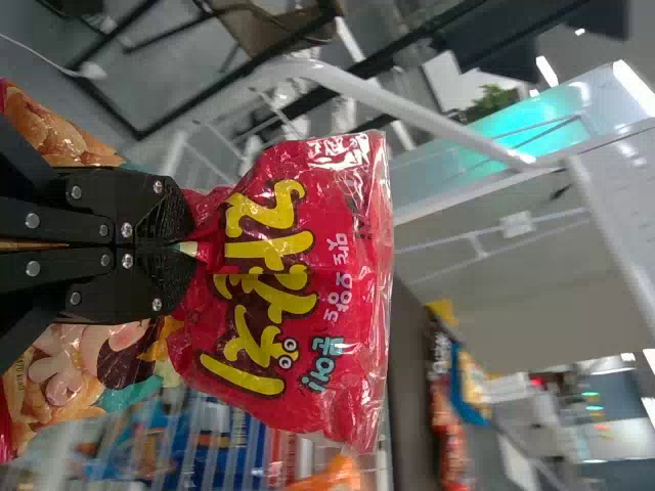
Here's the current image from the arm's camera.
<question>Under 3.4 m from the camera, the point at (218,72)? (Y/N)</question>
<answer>Y</answer>
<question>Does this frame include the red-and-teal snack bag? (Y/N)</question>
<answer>Y</answer>
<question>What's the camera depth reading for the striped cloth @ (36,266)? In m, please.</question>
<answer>Striped cloth not visible</answer>
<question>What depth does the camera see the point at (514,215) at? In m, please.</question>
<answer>Approx. 1.82 m</answer>
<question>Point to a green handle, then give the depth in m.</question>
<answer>No green handle visible</answer>
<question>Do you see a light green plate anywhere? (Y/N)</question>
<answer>N</answer>
